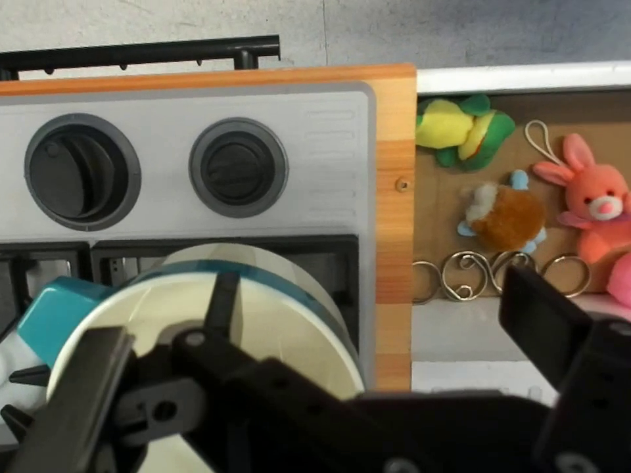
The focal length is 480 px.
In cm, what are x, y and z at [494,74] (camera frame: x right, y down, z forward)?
(9.3, -8.4, 25.5)

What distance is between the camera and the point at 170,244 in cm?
24.4

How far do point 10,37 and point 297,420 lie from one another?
0.897 meters

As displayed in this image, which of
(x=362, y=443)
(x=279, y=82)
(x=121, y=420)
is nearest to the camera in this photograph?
(x=362, y=443)

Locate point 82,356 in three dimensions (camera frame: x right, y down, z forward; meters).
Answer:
(-0.050, 0.026, 0.102)

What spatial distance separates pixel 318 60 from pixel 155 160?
0.564 m

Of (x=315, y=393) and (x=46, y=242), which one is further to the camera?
(x=46, y=242)

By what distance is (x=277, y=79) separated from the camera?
23.7cm

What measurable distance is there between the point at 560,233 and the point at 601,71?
136 mm

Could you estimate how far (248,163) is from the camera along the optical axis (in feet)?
0.766

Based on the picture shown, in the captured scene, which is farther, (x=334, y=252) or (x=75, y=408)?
(x=334, y=252)

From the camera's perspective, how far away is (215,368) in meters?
0.100

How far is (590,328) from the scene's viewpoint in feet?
0.416

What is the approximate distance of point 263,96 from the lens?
236 millimetres

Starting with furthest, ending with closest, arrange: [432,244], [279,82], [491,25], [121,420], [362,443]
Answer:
[491,25] > [432,244] > [279,82] > [121,420] > [362,443]

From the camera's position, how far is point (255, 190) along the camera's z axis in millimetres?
236

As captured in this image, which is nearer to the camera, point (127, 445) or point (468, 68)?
point (127, 445)

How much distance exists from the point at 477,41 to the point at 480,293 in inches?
20.51

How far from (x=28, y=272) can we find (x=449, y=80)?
0.801 feet

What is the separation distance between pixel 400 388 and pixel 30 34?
2.621ft

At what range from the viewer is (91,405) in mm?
89

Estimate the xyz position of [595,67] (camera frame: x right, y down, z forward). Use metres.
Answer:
(0.145, -0.088, 0.257)

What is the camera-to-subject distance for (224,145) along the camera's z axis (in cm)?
23.2
